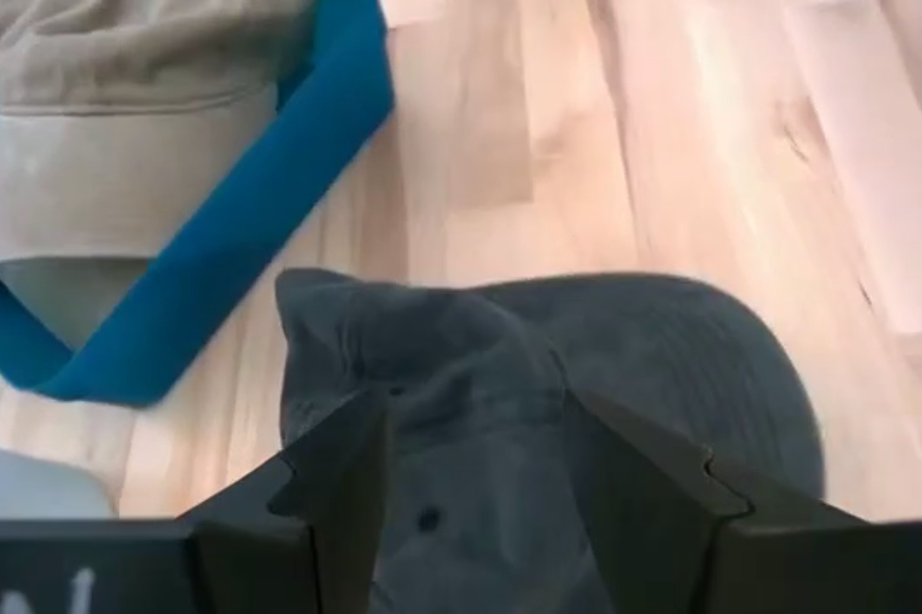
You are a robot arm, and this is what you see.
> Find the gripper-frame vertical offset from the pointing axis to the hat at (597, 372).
3.2cm down
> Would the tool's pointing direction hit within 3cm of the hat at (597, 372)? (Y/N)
N
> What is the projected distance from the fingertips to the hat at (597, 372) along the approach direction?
8.6cm
